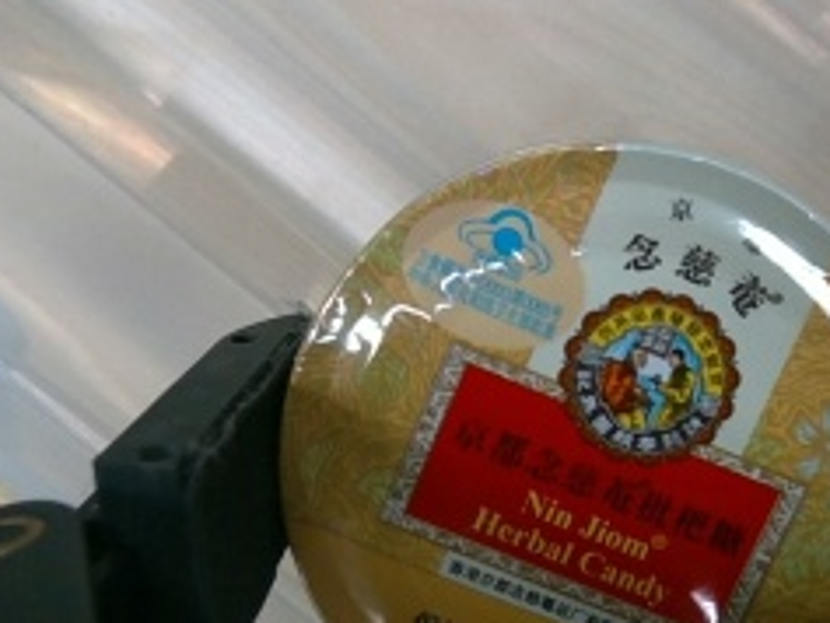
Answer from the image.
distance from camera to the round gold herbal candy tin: 6.8cm
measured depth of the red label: 6.9cm
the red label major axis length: 3.1cm
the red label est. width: 1.2cm
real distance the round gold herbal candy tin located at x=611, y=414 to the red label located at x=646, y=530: 1.1cm
